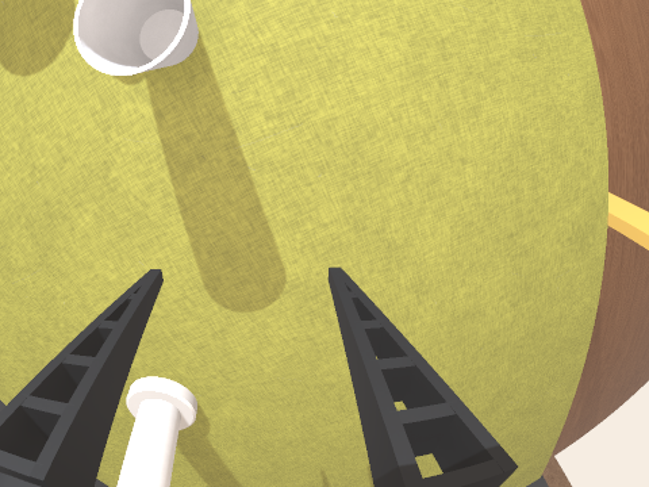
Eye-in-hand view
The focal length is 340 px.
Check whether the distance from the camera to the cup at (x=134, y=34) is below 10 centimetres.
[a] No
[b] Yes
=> a
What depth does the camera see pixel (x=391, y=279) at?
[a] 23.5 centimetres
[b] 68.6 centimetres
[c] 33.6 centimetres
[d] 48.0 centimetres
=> c
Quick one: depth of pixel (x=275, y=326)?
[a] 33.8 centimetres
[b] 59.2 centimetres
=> a
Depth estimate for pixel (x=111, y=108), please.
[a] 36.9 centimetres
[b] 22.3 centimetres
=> b
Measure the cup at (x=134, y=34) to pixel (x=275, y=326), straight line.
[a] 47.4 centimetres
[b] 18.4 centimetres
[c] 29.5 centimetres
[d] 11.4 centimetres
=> c
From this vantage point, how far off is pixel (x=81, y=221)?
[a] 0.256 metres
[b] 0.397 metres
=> a
